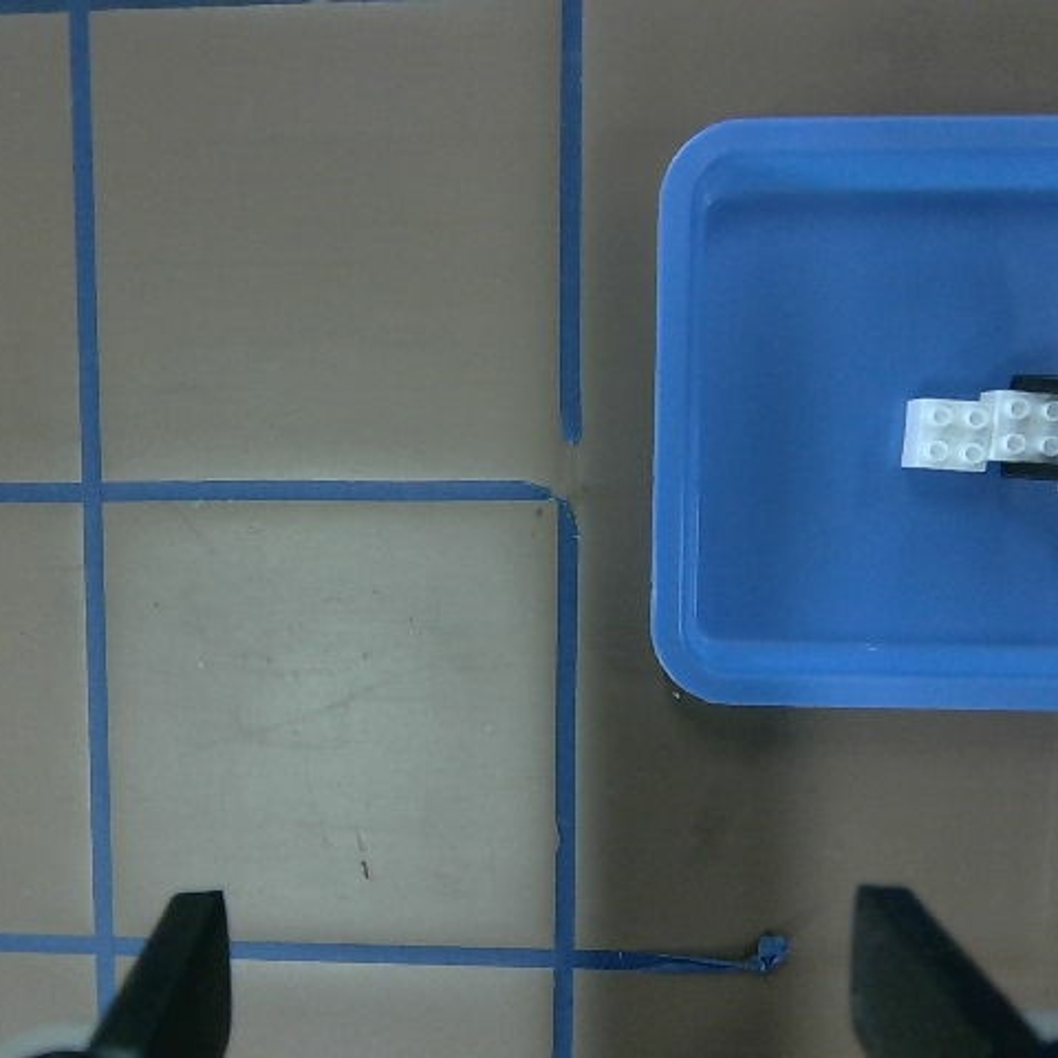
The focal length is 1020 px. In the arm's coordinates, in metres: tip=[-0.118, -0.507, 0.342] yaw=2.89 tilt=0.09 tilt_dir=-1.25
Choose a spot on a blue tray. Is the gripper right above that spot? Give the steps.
Blue tray: at (860, 265)
Going straight down, the gripper lands at: (533, 622)
Error right in the picture: about 0.160 m
Error up in the picture: about 0.170 m
Picture right, in the arm's axes = (cos(yaw), sin(yaw)) = (cos(2.89), sin(2.89)) = (-0.969, 0.249)
Picture up, in the arm's axes = (-sin(yaw), cos(yaw)) = (-0.249, -0.969)
Move = error right * picture right + error up * picture up = 0.160 * (-0.969, 0.249) + 0.170 * (-0.249, -0.969) = (-0.197, -0.125) m
New position = tip + move = (-0.118, -0.507) + (-0.197, -0.125) = (-0.315, -0.632) m
Distance to move = sqrt((-0.197)^2 + (-0.125)^2) = 0.233 m
Lined up (within 0.02 m)? 0.233 >= 0.02, so no
